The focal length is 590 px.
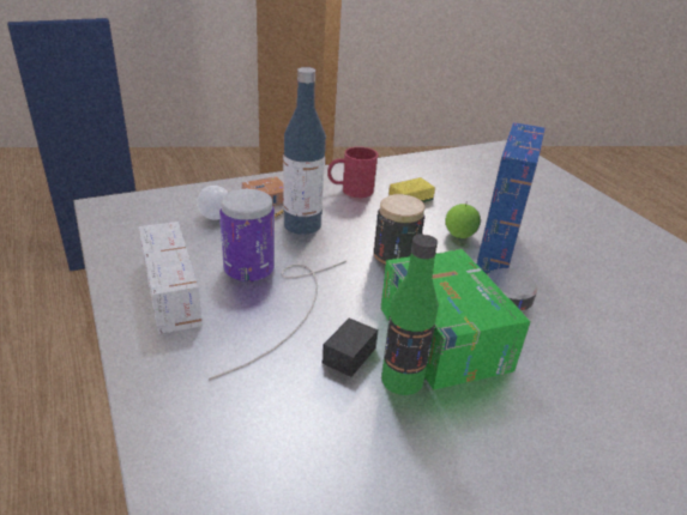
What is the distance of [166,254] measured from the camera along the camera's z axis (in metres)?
0.925

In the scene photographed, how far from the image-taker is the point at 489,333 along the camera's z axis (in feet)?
2.601

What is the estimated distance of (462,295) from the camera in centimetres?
84.9

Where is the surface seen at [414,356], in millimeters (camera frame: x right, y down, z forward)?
(92, 129, 768)

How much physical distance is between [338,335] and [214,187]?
0.459 m

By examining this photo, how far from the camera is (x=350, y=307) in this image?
3.165 ft

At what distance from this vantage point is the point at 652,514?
67.7cm

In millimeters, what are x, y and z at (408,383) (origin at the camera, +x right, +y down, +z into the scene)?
(88, 171, 796)

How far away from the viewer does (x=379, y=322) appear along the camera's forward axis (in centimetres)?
93.6

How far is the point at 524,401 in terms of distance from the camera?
0.812m

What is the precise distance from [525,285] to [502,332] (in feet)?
0.694

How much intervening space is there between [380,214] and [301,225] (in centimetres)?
17.5

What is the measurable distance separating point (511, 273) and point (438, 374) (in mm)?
293

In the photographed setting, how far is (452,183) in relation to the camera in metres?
1.375

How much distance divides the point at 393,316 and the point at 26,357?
159.6 cm

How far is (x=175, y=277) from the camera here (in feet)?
2.875

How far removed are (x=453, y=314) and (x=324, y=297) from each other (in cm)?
25.0

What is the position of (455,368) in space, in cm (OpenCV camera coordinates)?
(15.3, 15.2, 80.8)
